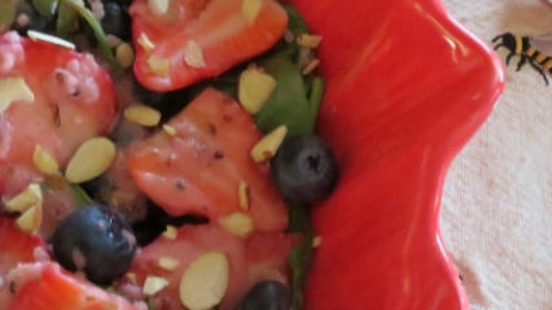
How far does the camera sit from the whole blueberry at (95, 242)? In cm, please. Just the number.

28.7

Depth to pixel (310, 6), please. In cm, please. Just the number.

32.0

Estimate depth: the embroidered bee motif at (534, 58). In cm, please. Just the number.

37.0

